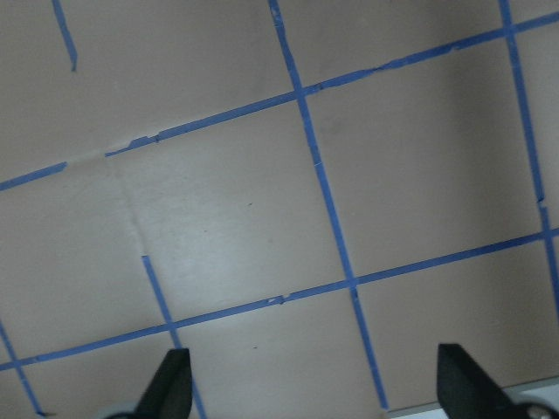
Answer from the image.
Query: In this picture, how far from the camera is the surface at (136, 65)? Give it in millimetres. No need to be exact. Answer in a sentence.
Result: The surface at (136, 65) appears at a camera distance of 479mm.
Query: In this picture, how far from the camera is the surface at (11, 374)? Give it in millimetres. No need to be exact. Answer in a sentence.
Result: The surface at (11, 374) appears at a camera distance of 581mm.
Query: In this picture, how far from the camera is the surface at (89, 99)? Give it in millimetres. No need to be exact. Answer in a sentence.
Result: The surface at (89, 99) appears at a camera distance of 491mm.
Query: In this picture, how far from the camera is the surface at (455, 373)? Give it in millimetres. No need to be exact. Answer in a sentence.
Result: The surface at (455, 373) appears at a camera distance of 129mm.
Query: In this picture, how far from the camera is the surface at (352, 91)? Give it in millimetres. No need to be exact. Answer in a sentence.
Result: The surface at (352, 91) appears at a camera distance of 467mm.
